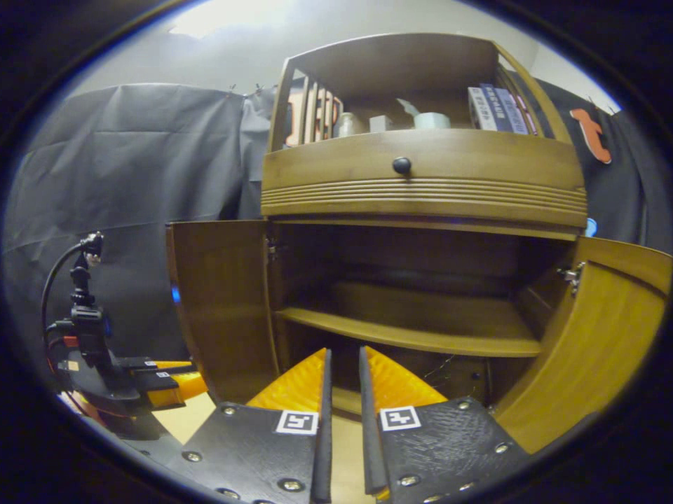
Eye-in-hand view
Q1. Please report the distance between the lens and the wooden shoe cabinet near (423, 189). Report lengths in metres. Number only.
A1. 0.28

Q2. What depth does the camera see the dark knob near (402, 166) at (metres)? Number only.
A2. 0.28

Q3. Depth estimate for point (530, 211), please. Report lengths in metres. Number only.
A3. 0.20

Q4. Tell me the distance between the camera and point (345, 145). Report lengths in metres. Number only.
A4. 0.33

Q5. What is the Euclidean distance between the dark knob near (402, 166) and point (421, 392) (metres)? Number only.
A5. 0.29

